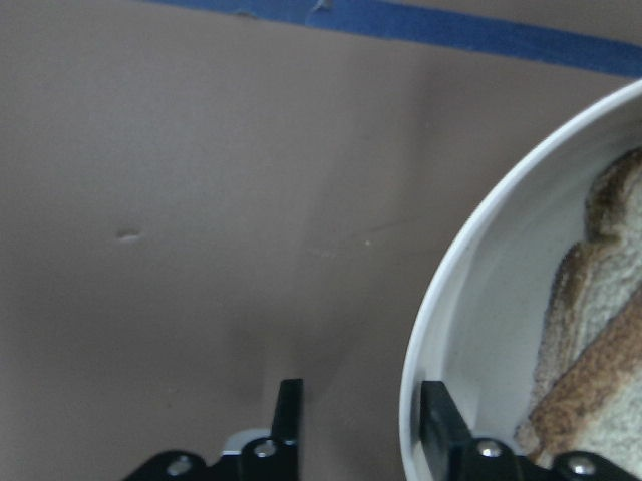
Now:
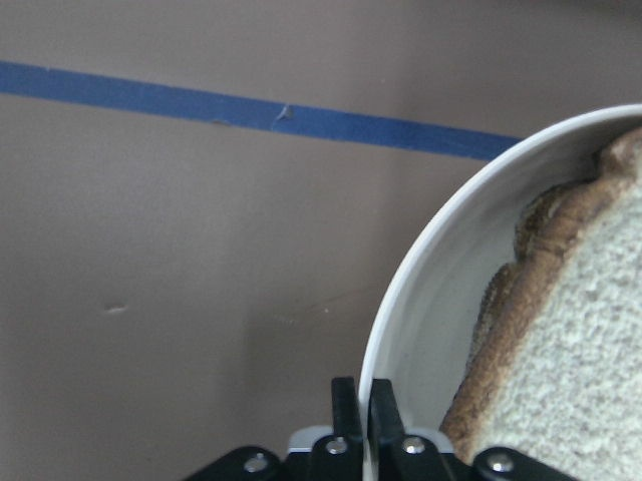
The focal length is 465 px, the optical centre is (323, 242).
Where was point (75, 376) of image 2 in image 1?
[86, 312]
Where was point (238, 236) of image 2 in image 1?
[266, 154]
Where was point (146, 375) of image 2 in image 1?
[165, 312]
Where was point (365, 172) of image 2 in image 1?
[416, 78]
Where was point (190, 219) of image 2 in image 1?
[211, 133]
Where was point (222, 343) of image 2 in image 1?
[248, 278]
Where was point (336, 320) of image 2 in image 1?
[378, 254]
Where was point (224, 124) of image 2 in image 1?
[250, 17]
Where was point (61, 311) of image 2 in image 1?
[68, 238]
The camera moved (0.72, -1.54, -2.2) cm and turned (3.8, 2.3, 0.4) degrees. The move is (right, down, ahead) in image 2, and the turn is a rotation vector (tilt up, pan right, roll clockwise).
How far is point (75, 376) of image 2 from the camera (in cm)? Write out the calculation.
Match in image 1: (86, 312)
Lens distortion: small
With the camera's turn undone = (86, 312) rotated by (-3.8, -2.3, -0.4) degrees = (59, 348)
Shift in y = 348 - 376 = -28 px
Pixels from centre = 348 - 242 = 106 px
Depth = (focal length * move down - pixels from centre * move ahead) / shift = (465 * (-1.54) - 106 * (-2.2)) / (-28) = (-716.1 - (-233.2)) / (-28) = -482.9 / (-28) = 17.2 cm
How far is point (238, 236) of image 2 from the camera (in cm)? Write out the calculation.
Match in image 1: (266, 154)
Lens distortion: small
With the camera's turn undone = (266, 154) rotated by (-3.8, -2.3, -0.4) degrees = (247, 186)
Shift in y = 186 - 236 = -50 px
Pixels from centre = 186 - 242 = -56 px
Depth = (focal length * move down - pixels from centre * move ahead) / shift = (465 * (-1.54) - (-56) * (-2.2)) / (-50) = (-716.1 - 123.2) / (-50) = -839.3 / (-50) = 16.8 cm
